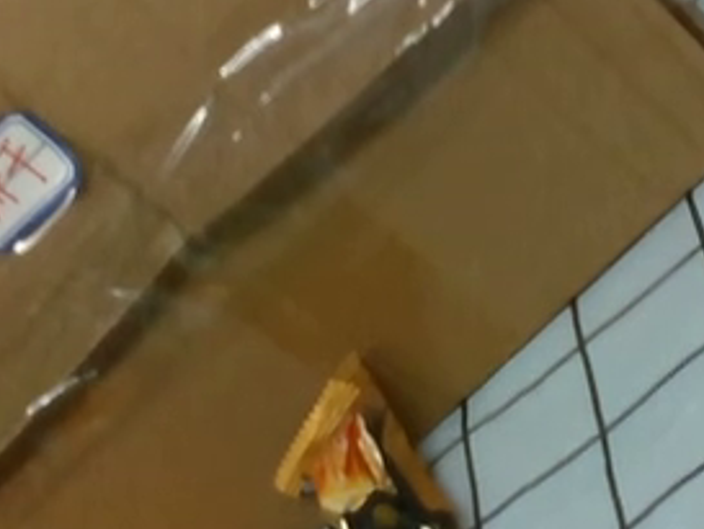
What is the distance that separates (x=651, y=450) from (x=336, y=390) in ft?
0.355

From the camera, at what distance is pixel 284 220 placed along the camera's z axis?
44.1 centimetres

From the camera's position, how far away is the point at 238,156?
1.390 feet

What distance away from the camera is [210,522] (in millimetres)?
501

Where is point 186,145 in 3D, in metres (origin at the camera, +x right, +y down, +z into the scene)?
(-0.042, -0.030, 0.421)

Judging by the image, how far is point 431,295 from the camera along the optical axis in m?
0.466

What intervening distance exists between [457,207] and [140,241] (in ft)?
0.291

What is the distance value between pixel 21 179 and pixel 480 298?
136mm

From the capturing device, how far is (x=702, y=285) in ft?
1.427

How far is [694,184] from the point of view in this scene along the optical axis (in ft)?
1.518

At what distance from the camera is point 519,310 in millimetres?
476

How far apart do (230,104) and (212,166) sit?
0.062ft

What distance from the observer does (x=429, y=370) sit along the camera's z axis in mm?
483

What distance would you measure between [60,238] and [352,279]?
3.21 inches

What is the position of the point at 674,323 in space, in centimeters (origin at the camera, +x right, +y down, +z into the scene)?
(9.0, 1.6, 43.4)

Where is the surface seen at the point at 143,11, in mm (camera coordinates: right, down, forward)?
(-50, -61, 401)

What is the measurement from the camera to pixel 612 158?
45.1cm

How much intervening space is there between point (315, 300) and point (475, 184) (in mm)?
58
